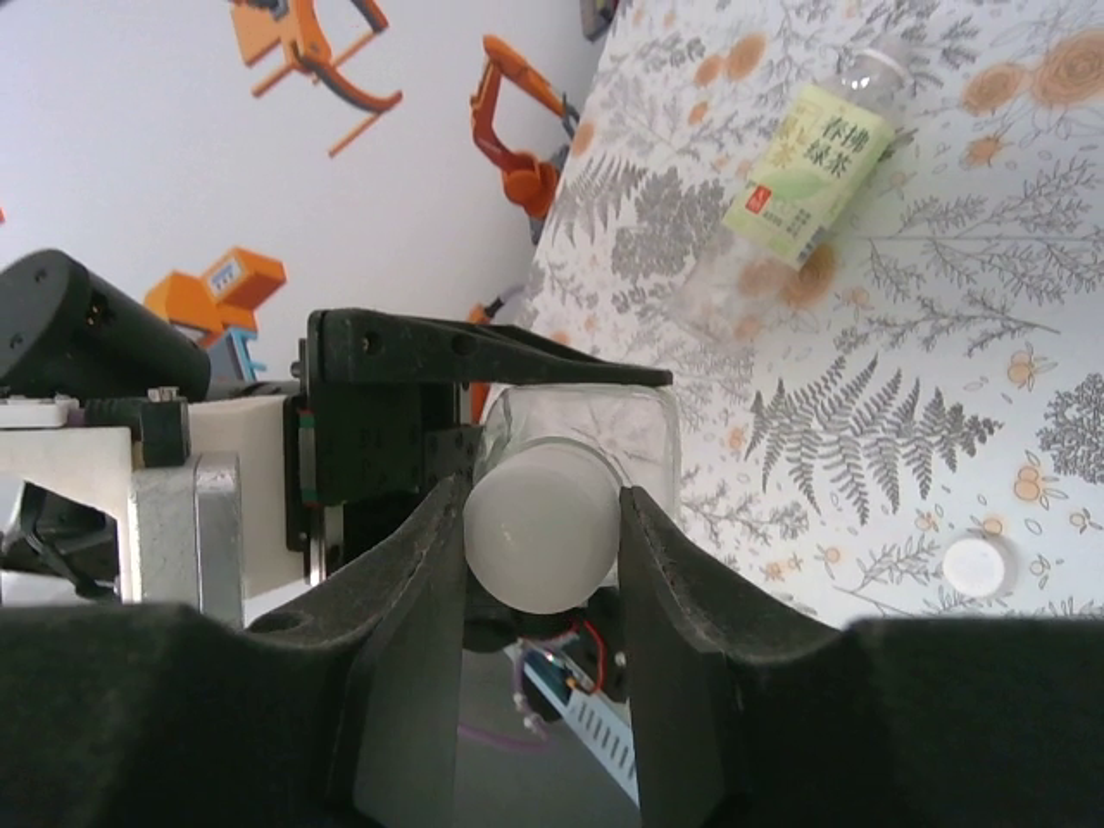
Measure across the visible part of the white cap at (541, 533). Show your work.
True span ~ 3.7 cm
Edge pixels: (541, 444), (541, 613)
Apparent span = 613 - 444 = 169 px
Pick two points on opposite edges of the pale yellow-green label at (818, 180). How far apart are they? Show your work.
True span ~ 6.1 cm
Edge pixels: (767, 148), (849, 200)
Apparent span = sqrt((849 - 767)**2 + (200 - 148)**2) = 97 px
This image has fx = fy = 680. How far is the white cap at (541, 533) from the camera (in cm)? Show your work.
Depth = focal length * true span / apparent span = 680 * 3.7 / 169 = 14.9 cm
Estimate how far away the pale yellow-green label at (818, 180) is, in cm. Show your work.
Depth = focal length * true span / apparent span = 680 * 6.1 / 97 = 42.8 cm
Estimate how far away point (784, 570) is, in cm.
42.7
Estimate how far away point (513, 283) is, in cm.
83.4
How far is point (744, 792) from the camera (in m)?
0.061
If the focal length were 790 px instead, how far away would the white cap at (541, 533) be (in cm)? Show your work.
Depth = focal length * true span / apparent span = 790 * 3.7 / 169 = 17.3 cm
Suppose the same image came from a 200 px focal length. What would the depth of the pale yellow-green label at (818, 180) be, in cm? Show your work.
Depth = focal length * true span / apparent span = 200 * 6.1 / 97 = 12.6 cm
